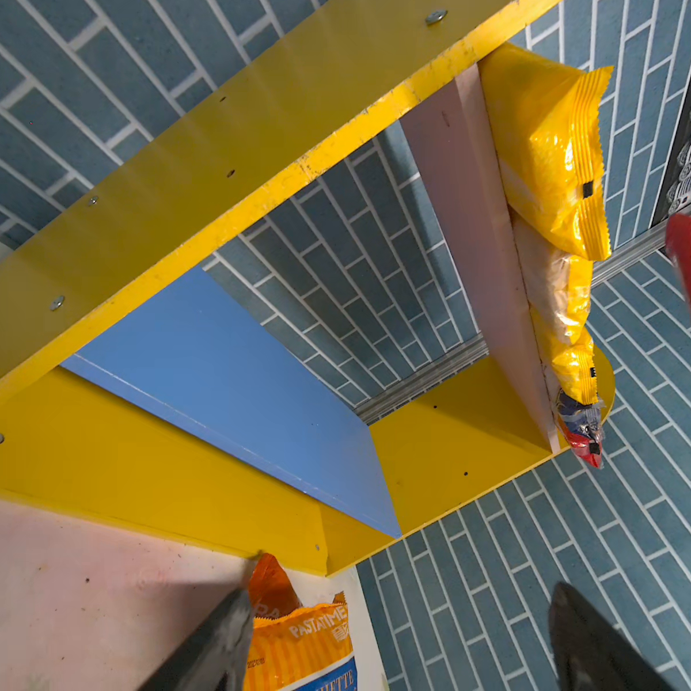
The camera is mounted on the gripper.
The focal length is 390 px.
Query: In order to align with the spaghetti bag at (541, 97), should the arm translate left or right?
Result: Pretty sure it's right.
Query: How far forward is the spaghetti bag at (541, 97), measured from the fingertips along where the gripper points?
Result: Looks like 13.6 centimetres.
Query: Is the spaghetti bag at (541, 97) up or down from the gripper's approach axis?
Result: Go up.
